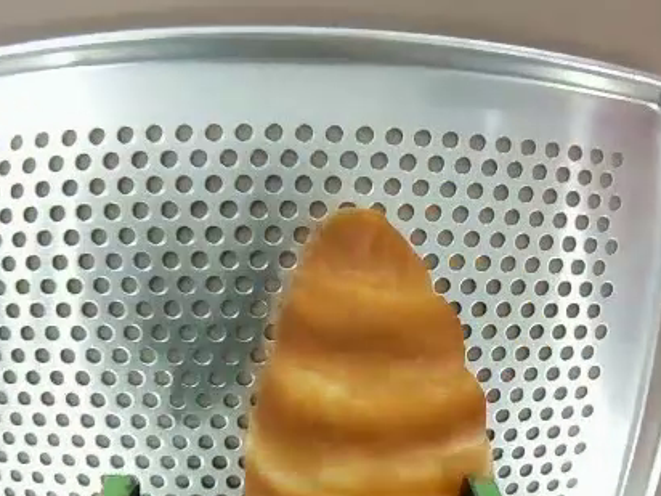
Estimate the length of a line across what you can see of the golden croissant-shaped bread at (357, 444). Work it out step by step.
Physical size ≈ 5.4 cm
Edges: (254, 414), (463, 476)
Size in the image = √((463 - 254)² + (476 - 414)²) = 218 px
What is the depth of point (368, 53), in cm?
14.4
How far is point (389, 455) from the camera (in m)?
0.131
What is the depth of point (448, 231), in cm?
16.4
